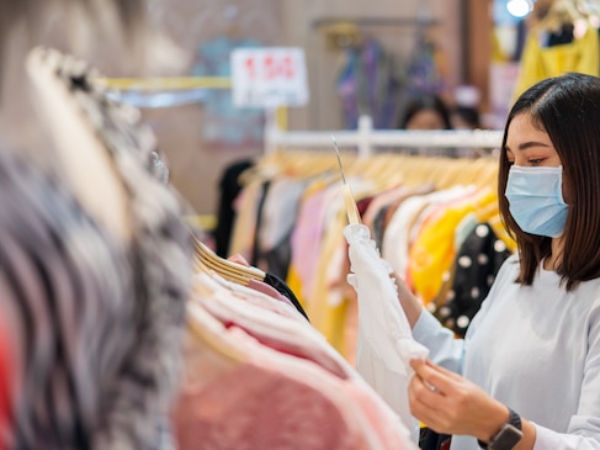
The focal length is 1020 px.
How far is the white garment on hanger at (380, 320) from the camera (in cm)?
149.2
